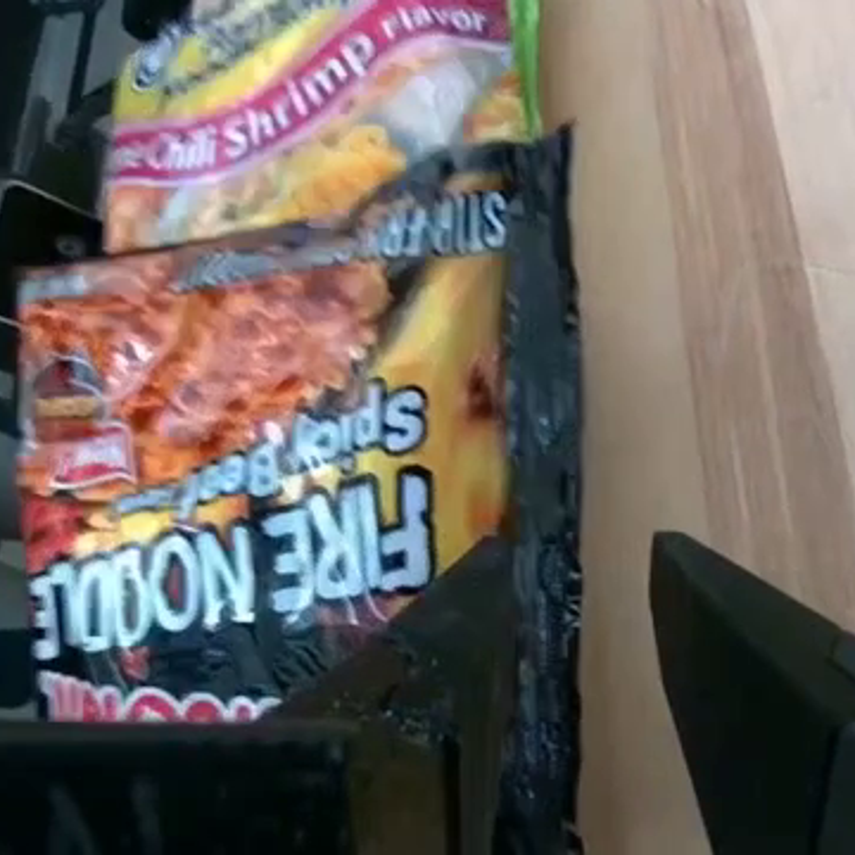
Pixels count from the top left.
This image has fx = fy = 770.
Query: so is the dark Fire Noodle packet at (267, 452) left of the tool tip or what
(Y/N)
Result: Y.
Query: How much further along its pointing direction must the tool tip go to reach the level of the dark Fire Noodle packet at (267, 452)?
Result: 3.0 cm.
